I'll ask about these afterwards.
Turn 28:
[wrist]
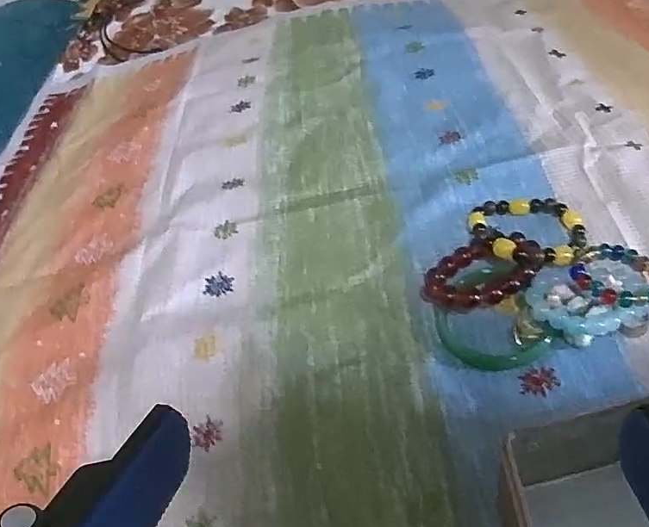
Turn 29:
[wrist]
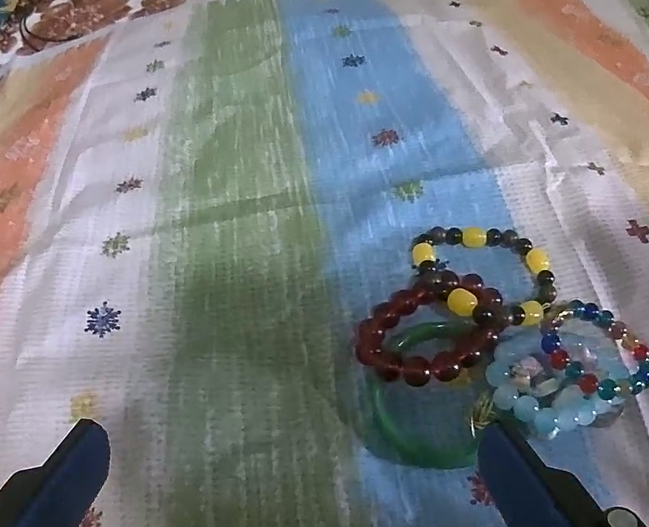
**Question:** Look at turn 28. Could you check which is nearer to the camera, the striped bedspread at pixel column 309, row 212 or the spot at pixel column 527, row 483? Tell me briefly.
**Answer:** Closer: the spot at pixel column 527, row 483

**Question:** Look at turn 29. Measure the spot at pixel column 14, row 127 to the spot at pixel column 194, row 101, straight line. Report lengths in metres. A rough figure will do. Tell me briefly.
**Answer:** 0.23 m

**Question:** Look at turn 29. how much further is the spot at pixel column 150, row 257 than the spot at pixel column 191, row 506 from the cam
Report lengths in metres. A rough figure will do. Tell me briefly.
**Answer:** Just about 0.10 m.

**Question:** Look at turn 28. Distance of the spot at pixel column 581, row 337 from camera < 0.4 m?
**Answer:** Yep

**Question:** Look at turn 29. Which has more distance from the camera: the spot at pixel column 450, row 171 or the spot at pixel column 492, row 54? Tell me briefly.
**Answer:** The farther one is the spot at pixel column 492, row 54.

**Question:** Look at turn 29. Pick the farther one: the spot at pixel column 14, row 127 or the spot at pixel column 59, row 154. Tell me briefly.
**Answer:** That would be the spot at pixel column 14, row 127.

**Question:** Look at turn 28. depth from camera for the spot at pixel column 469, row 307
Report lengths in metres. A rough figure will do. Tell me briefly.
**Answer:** Estimated at 0.31 m.

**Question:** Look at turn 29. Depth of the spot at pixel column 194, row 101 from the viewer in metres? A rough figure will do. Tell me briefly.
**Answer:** 0.36 m or so.

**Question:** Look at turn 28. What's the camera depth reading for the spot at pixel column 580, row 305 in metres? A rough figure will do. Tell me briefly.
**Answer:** I'd say 0.28 m.

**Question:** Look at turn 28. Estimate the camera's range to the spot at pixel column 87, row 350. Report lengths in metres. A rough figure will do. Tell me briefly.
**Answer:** I'd say 0.35 m.

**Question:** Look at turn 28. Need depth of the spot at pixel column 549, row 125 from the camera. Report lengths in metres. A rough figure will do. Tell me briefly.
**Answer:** Estimated at 0.41 m.

